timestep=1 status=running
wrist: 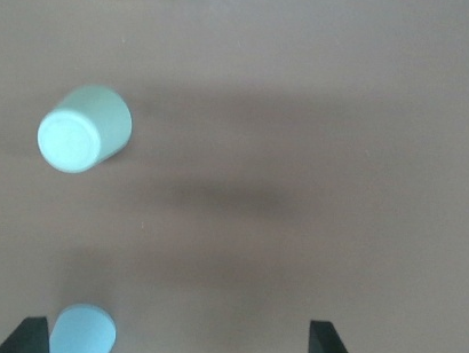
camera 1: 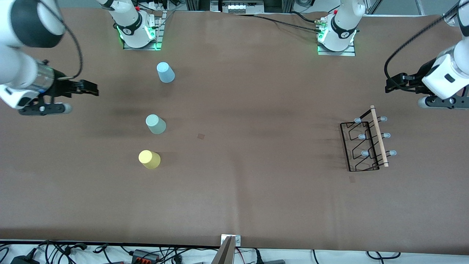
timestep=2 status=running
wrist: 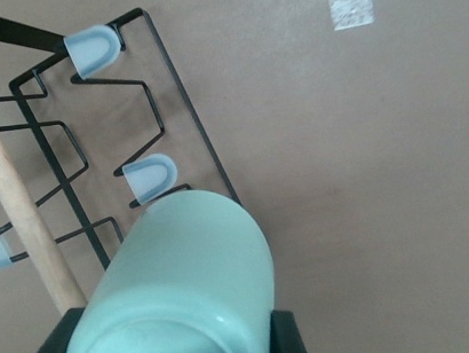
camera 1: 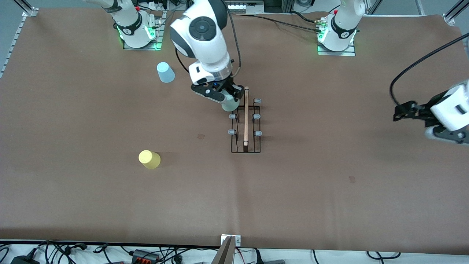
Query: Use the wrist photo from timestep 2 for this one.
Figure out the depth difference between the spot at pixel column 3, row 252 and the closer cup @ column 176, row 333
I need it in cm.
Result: 11.7
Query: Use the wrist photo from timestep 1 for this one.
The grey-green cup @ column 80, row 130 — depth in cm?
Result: 36.8
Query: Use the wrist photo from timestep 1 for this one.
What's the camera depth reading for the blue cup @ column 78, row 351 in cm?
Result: 46.0
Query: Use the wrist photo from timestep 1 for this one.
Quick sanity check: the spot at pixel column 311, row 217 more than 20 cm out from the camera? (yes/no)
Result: yes
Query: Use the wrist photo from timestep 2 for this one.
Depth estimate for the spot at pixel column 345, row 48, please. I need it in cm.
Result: 33.8
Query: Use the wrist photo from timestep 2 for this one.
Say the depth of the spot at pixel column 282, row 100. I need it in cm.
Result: 35.0
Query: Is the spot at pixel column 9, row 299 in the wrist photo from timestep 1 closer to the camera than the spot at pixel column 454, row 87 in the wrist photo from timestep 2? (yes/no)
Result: no
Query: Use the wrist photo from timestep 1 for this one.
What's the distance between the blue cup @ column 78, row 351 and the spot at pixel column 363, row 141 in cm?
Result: 36.9
